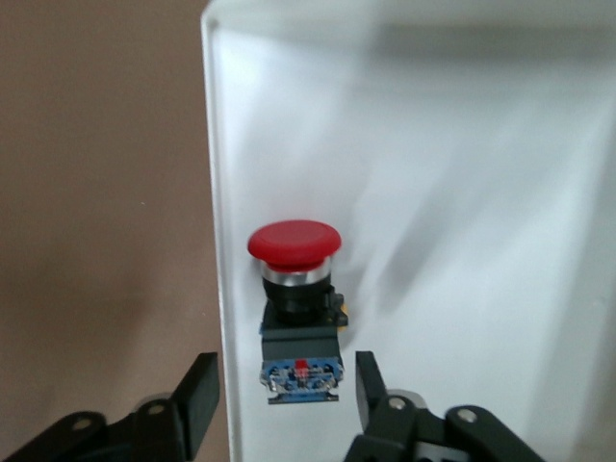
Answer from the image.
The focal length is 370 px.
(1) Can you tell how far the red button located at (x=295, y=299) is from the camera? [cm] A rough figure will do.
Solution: 19 centimeters.
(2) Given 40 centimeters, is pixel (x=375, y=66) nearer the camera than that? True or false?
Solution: True.
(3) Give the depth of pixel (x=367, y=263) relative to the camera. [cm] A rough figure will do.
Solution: 24 centimeters.
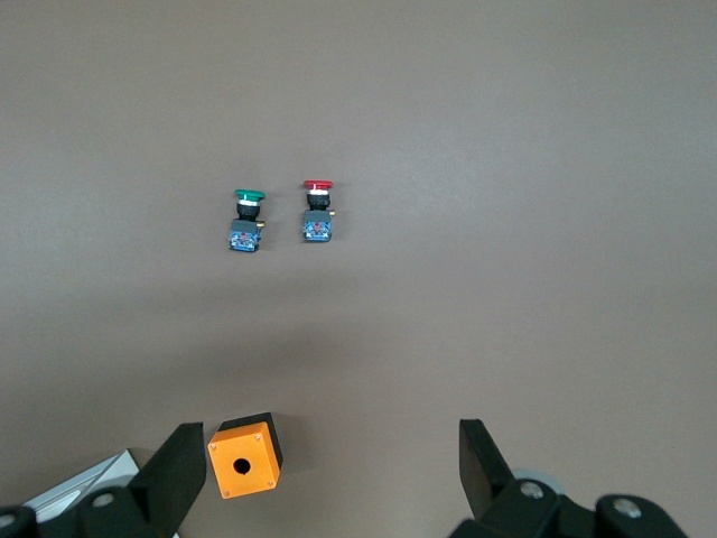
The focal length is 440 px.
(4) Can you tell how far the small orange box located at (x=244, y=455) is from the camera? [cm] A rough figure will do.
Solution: 56 centimeters.
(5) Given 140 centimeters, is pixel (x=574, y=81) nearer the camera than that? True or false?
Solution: True.
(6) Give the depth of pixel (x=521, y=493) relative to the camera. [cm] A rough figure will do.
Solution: 10 centimeters.
